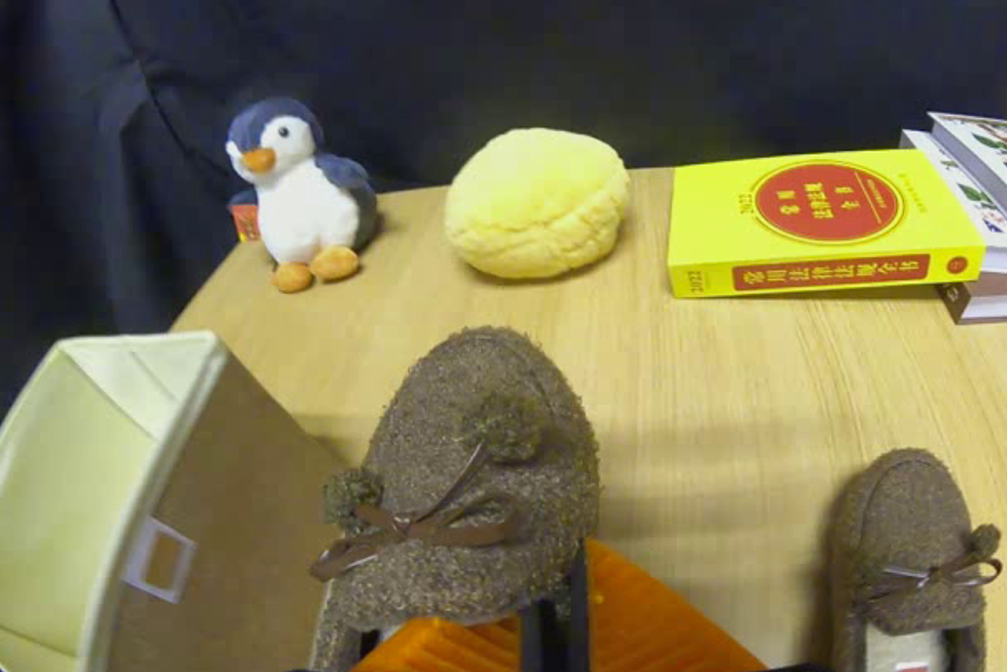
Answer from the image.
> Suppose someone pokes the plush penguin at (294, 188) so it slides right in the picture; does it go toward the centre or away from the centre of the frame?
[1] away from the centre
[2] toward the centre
[2] toward the centre
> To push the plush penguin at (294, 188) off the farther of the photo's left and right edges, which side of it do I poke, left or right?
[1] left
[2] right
[1] left
